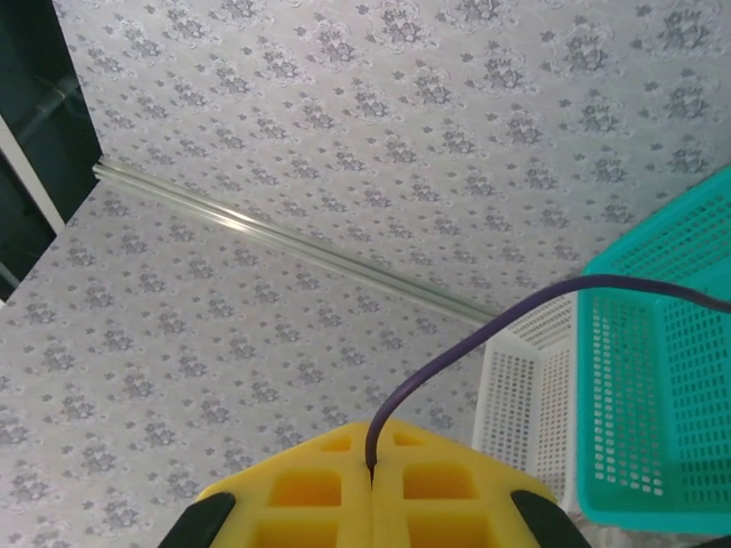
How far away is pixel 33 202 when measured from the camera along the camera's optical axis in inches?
99.06

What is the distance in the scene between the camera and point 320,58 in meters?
0.560

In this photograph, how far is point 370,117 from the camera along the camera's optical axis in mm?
616

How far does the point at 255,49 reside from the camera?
0.574m

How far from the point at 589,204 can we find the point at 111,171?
2.773 ft

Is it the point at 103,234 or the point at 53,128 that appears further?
the point at 53,128

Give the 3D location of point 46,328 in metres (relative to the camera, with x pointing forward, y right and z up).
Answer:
(0.718, -0.522, -0.087)

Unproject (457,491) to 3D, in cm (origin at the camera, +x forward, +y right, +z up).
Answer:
(7.2, 1.5, -3.5)

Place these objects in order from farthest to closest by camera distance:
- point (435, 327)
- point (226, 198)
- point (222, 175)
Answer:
point (435, 327), point (226, 198), point (222, 175)

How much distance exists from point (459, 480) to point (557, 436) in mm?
763

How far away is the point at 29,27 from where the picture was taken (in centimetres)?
237.2

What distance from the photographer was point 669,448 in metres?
0.531

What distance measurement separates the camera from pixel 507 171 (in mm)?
634

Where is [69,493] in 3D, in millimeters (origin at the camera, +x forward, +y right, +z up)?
(631, -426, -314)

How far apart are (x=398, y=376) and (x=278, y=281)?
295 mm

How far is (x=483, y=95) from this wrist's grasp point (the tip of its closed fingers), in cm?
53.7

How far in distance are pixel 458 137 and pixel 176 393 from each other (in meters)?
0.595

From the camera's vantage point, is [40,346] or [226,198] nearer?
[40,346]

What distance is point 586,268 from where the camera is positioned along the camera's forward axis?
65.7 cm

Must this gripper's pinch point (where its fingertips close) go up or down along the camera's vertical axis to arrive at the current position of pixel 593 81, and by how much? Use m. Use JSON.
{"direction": "up", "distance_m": 0.252}

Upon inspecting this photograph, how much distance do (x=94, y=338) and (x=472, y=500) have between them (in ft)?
2.690

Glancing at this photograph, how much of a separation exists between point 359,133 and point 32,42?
278.1 cm

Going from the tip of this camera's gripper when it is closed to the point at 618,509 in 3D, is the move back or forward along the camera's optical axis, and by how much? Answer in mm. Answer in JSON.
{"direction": "forward", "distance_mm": 376}

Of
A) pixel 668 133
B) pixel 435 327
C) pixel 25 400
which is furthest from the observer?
pixel 435 327

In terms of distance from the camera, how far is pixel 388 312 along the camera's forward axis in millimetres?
908

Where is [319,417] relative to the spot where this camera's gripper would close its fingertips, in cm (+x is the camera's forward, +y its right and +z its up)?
(68.2, -8.4, -21.3)

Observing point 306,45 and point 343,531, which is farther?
point 306,45
